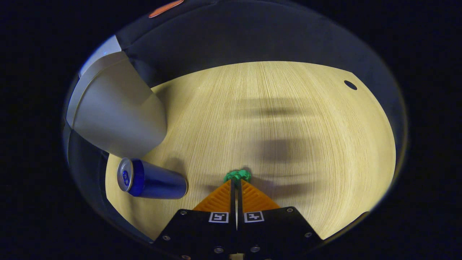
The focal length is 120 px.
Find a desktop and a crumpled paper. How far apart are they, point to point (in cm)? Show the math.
Desktop: at (289, 119), depth ≈ 18.3 cm
Crumpled paper: at (237, 175), depth ≈ 14.5 cm
Gap across the image ≈ 13.1 cm
Depth gap = 18.3 - 14.5 = 3.8 cm
Total distance = sqrt(gap across the image^2 + depth gap^2) = sqrt(13.1^2 + 3.8^2) = 13.6 cm
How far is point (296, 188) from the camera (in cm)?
13.1
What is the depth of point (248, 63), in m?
0.280
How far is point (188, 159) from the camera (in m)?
0.194
